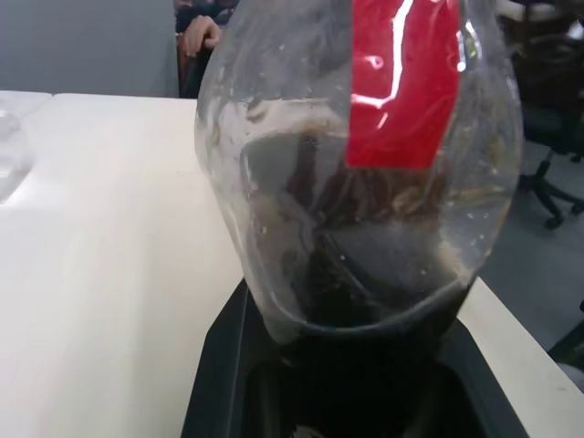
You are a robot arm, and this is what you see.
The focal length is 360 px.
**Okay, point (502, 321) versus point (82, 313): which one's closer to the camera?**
Point (82, 313) is the nearer one.

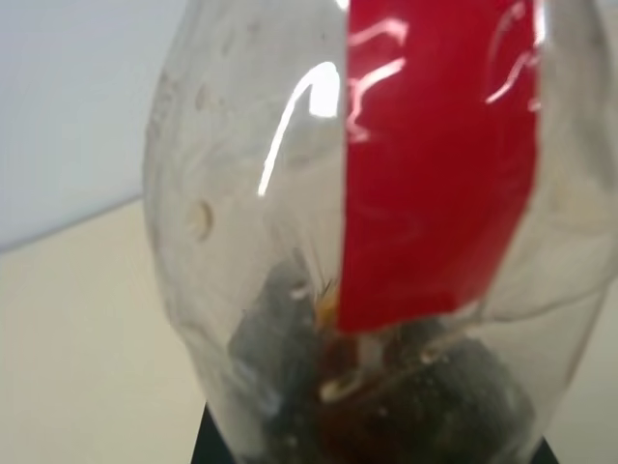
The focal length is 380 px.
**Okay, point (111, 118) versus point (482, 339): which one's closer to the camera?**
Point (482, 339) is the nearer one.

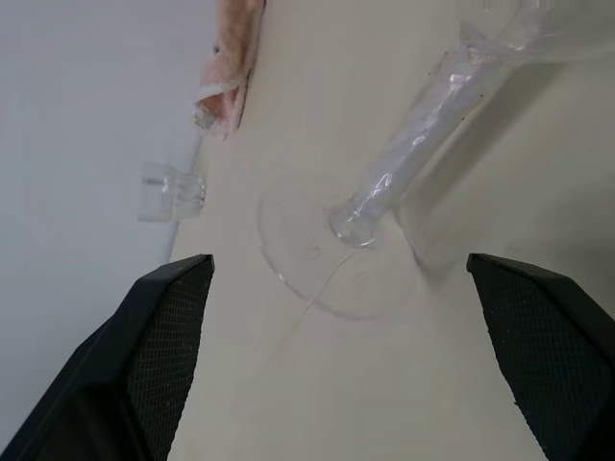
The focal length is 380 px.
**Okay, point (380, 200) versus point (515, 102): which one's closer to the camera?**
Point (515, 102) is the nearer one.

